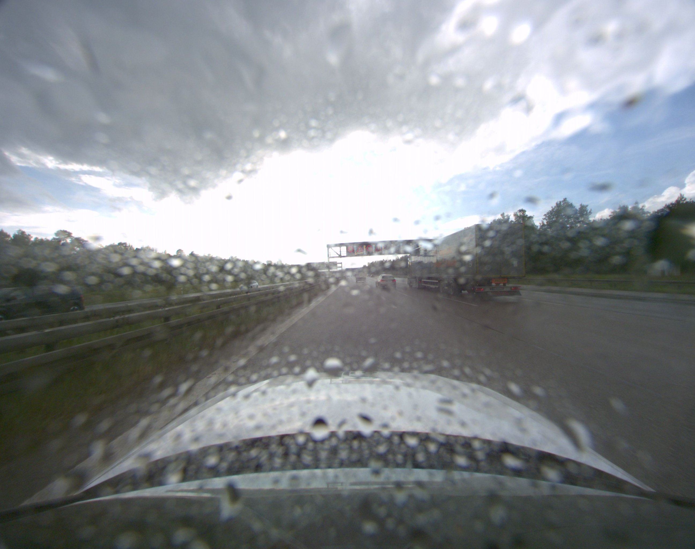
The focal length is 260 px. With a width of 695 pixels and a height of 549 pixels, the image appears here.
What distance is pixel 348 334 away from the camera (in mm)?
6423

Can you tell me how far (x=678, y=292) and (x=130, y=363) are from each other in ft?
85.3

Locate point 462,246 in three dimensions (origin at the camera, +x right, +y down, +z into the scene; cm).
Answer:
(540, -127, 1277)

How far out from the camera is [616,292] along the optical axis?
1684 cm

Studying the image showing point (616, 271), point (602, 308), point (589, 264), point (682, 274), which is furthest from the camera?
point (589, 264)

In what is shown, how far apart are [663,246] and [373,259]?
38.4 meters

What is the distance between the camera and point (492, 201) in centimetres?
1223

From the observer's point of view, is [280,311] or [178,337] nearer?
[178,337]

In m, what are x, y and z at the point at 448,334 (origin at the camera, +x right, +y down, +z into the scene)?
(2.35, 1.48, 6.34)

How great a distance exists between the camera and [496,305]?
40.6ft

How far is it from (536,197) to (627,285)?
1499 cm

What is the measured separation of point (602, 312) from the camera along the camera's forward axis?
9032 mm

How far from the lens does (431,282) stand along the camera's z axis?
79.3 ft

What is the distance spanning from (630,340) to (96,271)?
7620 cm

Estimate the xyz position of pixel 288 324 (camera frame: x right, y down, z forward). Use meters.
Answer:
(-1.97, 1.57, 8.07)

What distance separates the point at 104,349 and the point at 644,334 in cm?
1047

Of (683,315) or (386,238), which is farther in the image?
(386,238)

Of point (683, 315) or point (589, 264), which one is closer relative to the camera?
point (683, 315)

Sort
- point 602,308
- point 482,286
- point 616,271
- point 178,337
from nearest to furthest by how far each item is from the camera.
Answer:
1. point 178,337
2. point 602,308
3. point 482,286
4. point 616,271

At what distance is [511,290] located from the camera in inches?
497

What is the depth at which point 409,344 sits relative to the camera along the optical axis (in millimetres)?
5605

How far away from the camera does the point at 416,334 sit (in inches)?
253

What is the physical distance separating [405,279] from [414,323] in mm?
17931
